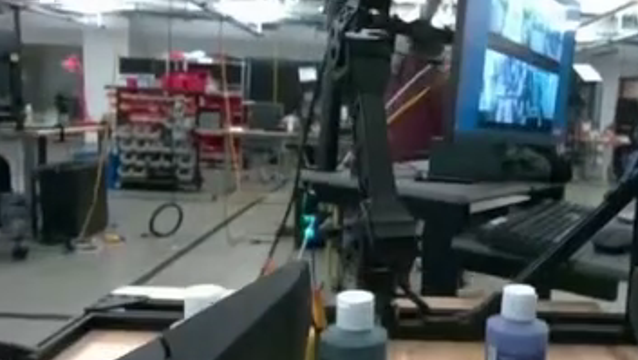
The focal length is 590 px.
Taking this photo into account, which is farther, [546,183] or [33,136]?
[33,136]

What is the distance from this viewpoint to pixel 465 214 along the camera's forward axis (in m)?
1.453

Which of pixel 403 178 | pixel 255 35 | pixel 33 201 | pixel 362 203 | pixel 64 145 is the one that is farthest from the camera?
pixel 255 35

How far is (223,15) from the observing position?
537.5cm

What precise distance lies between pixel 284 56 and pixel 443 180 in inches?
154.75

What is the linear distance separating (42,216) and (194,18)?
2.265 m

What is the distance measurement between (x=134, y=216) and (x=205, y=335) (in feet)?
13.648

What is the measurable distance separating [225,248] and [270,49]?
2.574 m

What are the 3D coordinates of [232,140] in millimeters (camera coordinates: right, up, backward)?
(-722, 344, -5290)

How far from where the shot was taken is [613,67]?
4.384 metres

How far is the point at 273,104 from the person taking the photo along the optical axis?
5.409 metres

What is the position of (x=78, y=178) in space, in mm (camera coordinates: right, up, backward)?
(-1559, 10, -4191)

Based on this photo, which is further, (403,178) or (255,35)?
(255,35)

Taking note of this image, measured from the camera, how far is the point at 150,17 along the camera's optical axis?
17.989 ft

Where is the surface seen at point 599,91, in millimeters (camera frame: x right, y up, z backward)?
(2265, 723, -4443)

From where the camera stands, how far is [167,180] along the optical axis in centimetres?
523.4

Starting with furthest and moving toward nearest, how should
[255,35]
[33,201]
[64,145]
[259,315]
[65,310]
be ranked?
[255,35] > [64,145] > [33,201] > [65,310] > [259,315]

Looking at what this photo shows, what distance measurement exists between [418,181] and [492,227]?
36.4 centimetres

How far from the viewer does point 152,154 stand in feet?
17.029

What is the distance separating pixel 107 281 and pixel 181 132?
2.341 meters

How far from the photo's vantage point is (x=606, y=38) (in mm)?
4359

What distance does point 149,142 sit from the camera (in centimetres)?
518.6
